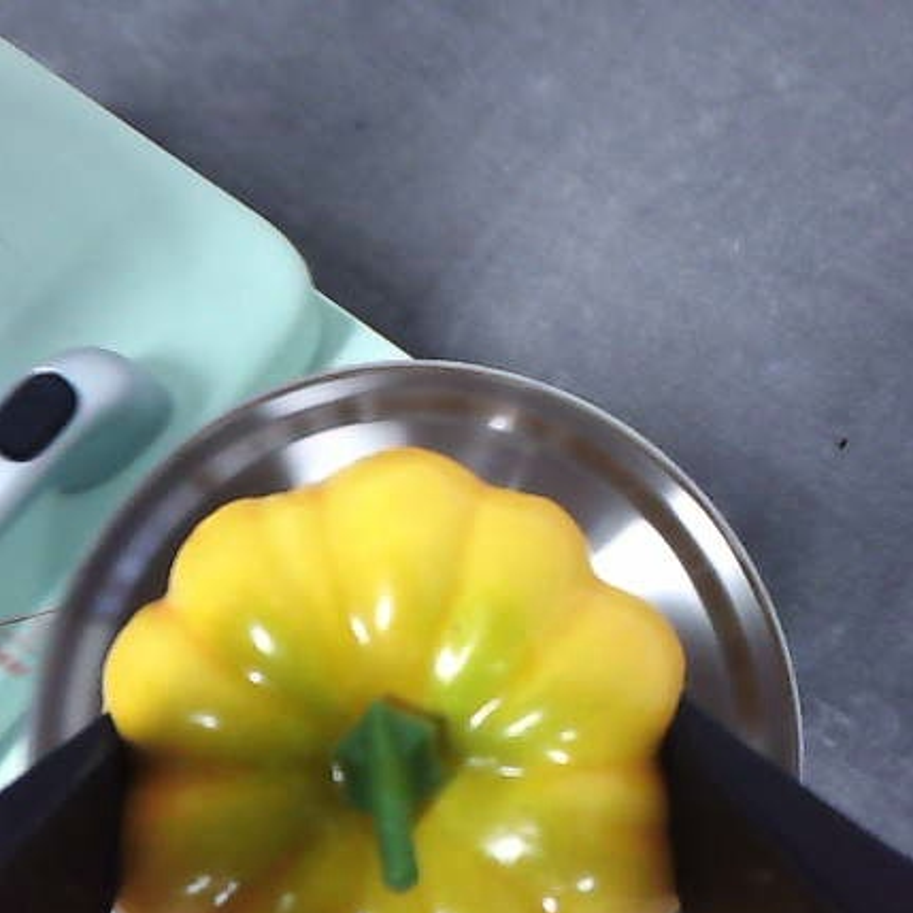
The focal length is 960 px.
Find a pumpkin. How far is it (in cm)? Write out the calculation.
Position in the image: (394, 735)
Edges: (122, 735), (662, 735)
Size in pixels = 662 - 122 = 540 px
Real size ≈ 6.0 cm
Depth = focal length * real size / size in pixels = 960 * 6.0 / 540 = 10.7 cm
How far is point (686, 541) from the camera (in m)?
0.199
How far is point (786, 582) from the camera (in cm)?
34.3
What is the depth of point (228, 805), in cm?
10.3
